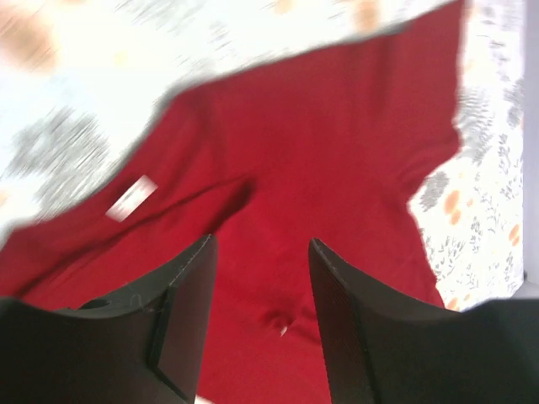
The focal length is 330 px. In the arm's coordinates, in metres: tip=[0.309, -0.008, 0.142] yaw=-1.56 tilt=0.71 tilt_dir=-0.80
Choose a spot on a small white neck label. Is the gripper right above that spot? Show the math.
Small white neck label: pixel (143, 188)
Where the gripper would land: (172, 170)
Offset right in the image ≈ -0.022 m
Offset up in the image ≈ -0.011 m
Image right, in the arm's axes = (cos(yaw), sin(yaw)) = (cos(-1.56), sin(-1.56)) = (0.011, -1.000)
Image up, in the arm's axes = (-sin(yaw), cos(yaw)) = (1.000, 0.011)
Move = offset right × image right + offset up × image up = -0.022 × (0.011, -1.000) + (-0.011) × (1.000, 0.011) = (-0.011, 0.022) m
New position = tip + move = (0.309, -0.008) + (-0.011, 0.022) = (0.298, 0.014) m
Length of the move = √((-0.011)² + 0.022²) = 0.025 m
Lined up (within 0.02 m)? 0.025 ≥ 0.02, so no
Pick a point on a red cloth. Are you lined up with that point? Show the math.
Red cloth: pixel (275, 156)
Where the gripper would land: (172, 170)
Offset right in the image ≈ 0.091 m
Offset up in the image ≈ 0.000 m
Image right, in the arm's axes = (cos(yaw), sin(yaw)) = (cos(-1.56), sin(-1.56)) = (0.011, -1.000)
Image up, in the arm's axes = (-sin(yaw), cos(yaw)) = (1.000, 0.011)
Move = offset right × image right + offset up × image up = 0.091 × (0.011, -1.000) + 0.000 × (1.000, 0.011) = (0.001, -0.091) m
New position = tip + move = (0.309, -0.008) + (0.001, -0.091) = (0.310, -0.099) m
Length of the move = √(0.001² + (-0.091)²) = 0.091 m
Lined up (within 0.02 m)? 0.091 ≥ 0.02, so no
